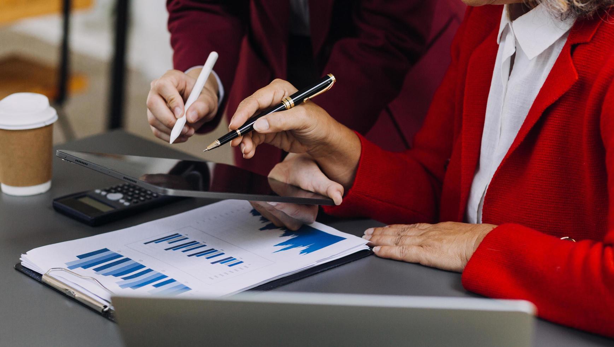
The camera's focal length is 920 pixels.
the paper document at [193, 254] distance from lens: 0.819 m
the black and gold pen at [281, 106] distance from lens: 0.878 m
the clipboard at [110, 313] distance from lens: 0.737 m
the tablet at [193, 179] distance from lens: 0.841 m
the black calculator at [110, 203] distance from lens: 0.931 m
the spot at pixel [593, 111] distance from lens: 0.830 m
